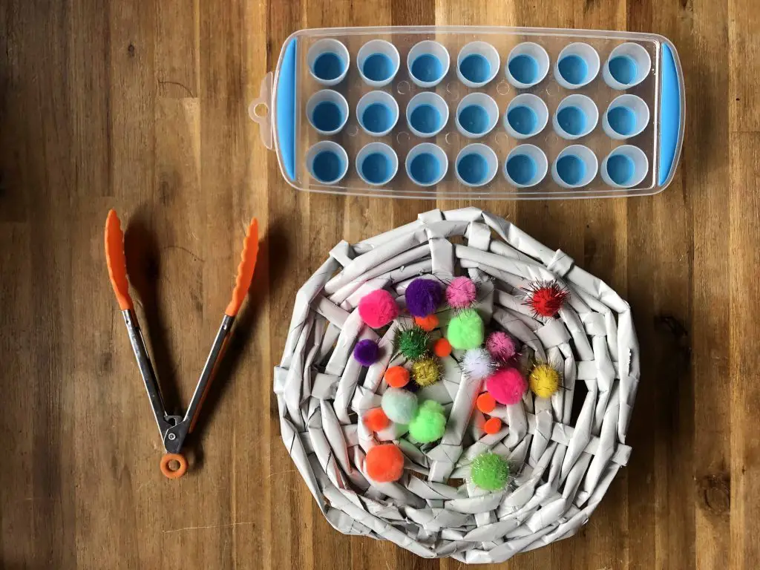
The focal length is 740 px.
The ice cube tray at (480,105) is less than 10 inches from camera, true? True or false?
False.
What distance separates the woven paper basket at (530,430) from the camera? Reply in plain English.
18.5 inches from the camera.
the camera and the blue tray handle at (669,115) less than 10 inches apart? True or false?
False.
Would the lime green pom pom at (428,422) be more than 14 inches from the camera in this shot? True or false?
True.
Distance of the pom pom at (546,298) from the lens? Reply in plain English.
It's 17.6 inches away.
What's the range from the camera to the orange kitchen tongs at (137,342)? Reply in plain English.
It's 19.3 inches away.
